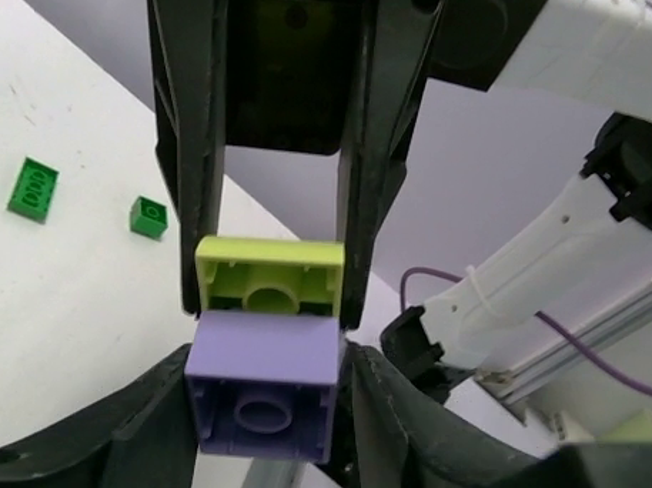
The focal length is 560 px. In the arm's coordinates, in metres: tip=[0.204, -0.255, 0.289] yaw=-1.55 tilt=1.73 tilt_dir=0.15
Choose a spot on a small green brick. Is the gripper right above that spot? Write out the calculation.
Small green brick: at (30, 201)
Going straight down, the gripper lands at: (277, 356)
Error right in the image: about -0.101 m
Error up in the image: about 0.323 m
Image right, in the arm's axes = (cos(yaw), sin(yaw)) = (cos(-1.55), sin(-1.55)) = (0.021, -1.000)
Image up, in the arm's axes = (-sin(yaw), cos(yaw)) = (1.000, 0.021)
Move = error right * image right + error up * image up = -0.101 * (0.021, -1.000) + 0.323 * (1.000, 0.021) = (0.321, 0.108) m
Goal = tip + move = (0.204, -0.255) + (0.321, 0.108) = (0.525, -0.147) m
Length of the move = sqrt(0.321^2 + 0.108^2) = 0.339 m
Lined up (within 0.02 m)? 0.339 >= 0.02, so no
